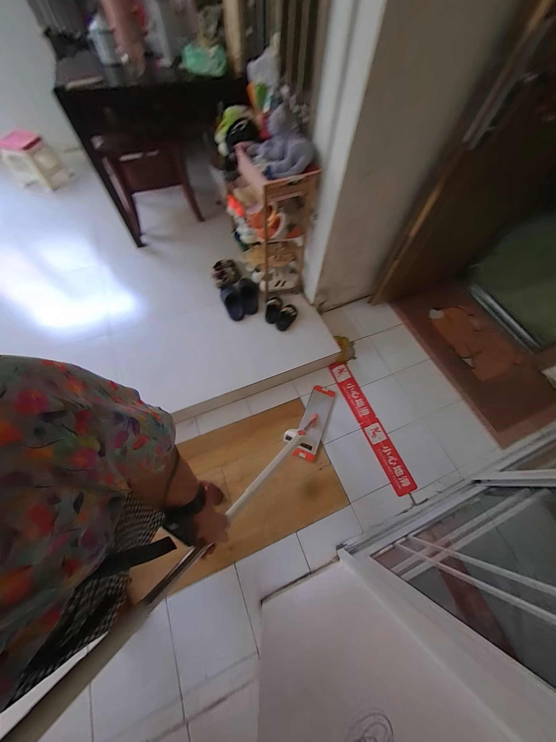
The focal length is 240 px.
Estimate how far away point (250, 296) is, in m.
1.468
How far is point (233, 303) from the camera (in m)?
1.468
